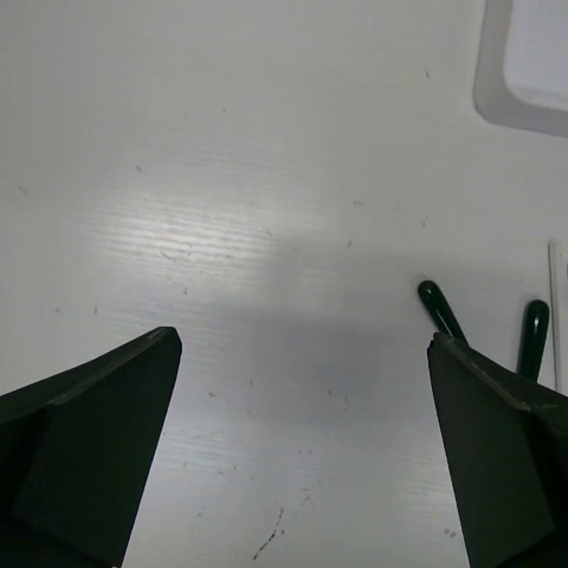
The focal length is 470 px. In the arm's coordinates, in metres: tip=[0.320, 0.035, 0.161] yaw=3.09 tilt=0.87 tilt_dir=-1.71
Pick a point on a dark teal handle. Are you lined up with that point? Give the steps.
Dark teal handle: at (536, 312)
Where the gripper would land, going straight down: (288, 310)
Offset right in the picture: about 0.164 m
Offset up in the picture: about -0.002 m
Picture right, in the arm's axes = (cos(yaw), sin(yaw)) = (cos(3.09), sin(3.09)) = (-0.999, 0.052)
Picture up, in the arm's axes = (-sin(yaw), cos(yaw)) = (-0.052, -0.999)
Move = offset right * picture right + offset up * picture up = 0.164 * (-0.999, 0.052) + (-0.002) * (-0.052, -0.999) = (-0.164, 0.011) m
Target = tip + move = (0.320, 0.035) + (-0.164, 0.011) = (0.156, 0.046) m
Distance to move = sqrt((-0.164)^2 + 0.011^2) = 0.164 m
Lined up (within 0.02 m)? 0.164 >= 0.02, so no
